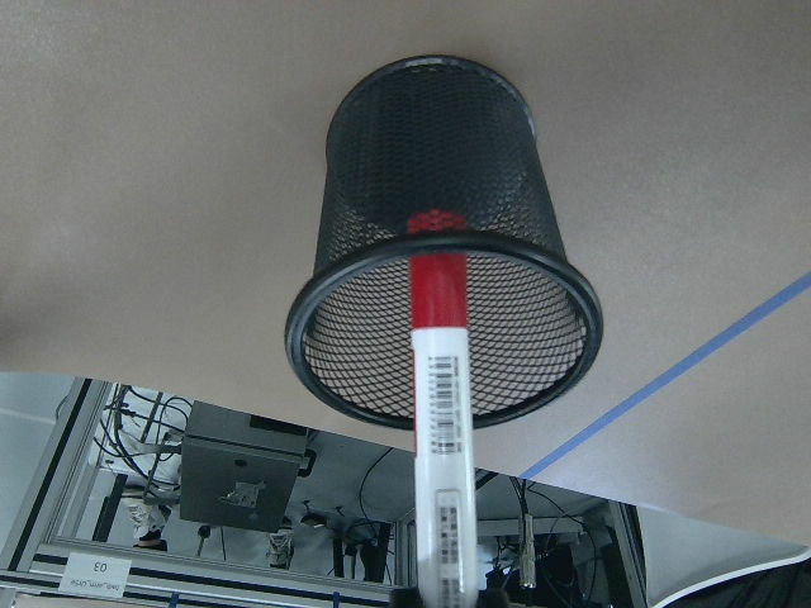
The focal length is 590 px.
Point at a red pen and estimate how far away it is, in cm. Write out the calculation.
Position in the image: (439, 380)
Opposite edges: (415, 431), (472, 430)
Size in the image = √((472 − 415)² + (431 − 430)²) = 57 px
True size ≈ 1.4 cm
Distance from the camera = focal length × true size / size in the image = 590 × 1.4 / 57 = 14.5 cm
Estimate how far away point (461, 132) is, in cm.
19.3
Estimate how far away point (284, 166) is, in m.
0.246
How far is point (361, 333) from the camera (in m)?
0.226
